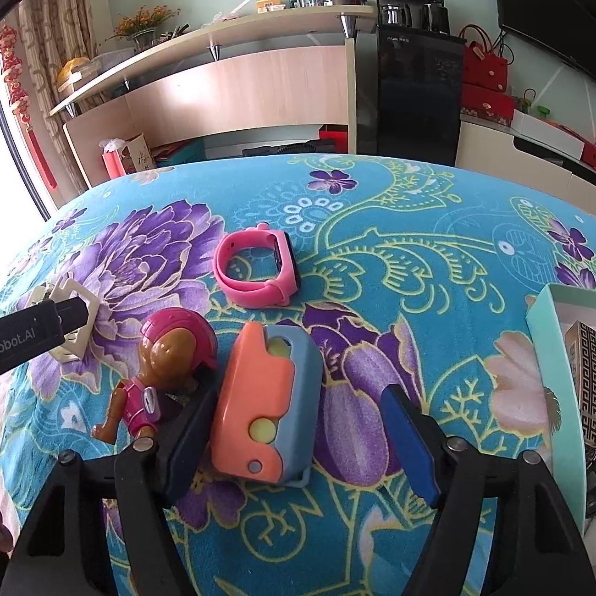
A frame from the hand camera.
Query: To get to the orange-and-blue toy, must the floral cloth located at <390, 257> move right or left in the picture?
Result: Left.
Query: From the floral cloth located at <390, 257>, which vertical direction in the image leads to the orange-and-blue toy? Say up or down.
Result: Down.
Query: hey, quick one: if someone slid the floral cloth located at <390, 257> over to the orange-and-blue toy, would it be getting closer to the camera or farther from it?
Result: Closer.
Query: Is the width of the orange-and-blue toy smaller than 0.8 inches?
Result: No.
